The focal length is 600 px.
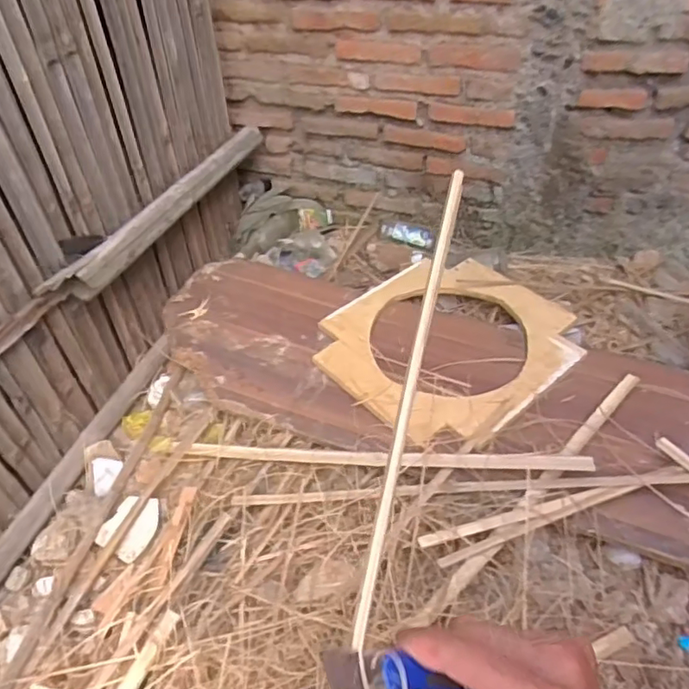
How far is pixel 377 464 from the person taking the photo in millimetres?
1081

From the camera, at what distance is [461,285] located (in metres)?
1.412

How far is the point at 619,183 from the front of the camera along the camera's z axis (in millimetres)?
1396

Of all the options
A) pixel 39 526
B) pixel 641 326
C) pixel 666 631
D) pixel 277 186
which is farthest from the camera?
pixel 277 186

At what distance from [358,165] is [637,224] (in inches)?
27.44

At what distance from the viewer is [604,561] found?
37.54 inches

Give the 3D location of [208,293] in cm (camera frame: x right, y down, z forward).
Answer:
(-32.0, -12.1, 140.2)

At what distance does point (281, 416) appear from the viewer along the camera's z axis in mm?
1128

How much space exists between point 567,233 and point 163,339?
39.63 inches

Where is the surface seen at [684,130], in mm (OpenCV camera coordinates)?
(743, -467, 1302)

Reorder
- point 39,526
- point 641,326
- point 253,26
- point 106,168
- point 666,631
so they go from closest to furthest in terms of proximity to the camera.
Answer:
point 666,631 < point 39,526 < point 106,168 < point 641,326 < point 253,26

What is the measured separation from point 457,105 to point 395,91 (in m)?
0.150

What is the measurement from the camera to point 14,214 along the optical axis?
3.078 ft

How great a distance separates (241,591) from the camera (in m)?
0.907

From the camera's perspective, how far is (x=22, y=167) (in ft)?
3.075

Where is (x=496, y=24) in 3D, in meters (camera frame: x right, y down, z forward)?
(0.322, -0.675, 1.257)

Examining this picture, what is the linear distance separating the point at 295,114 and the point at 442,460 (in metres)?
1.006

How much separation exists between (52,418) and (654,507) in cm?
103.3

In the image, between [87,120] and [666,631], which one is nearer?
[666,631]

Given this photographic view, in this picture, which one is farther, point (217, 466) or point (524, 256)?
point (524, 256)

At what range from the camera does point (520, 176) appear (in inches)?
56.61

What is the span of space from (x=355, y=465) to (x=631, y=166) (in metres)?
0.946

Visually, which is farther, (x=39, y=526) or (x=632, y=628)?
(x=39, y=526)
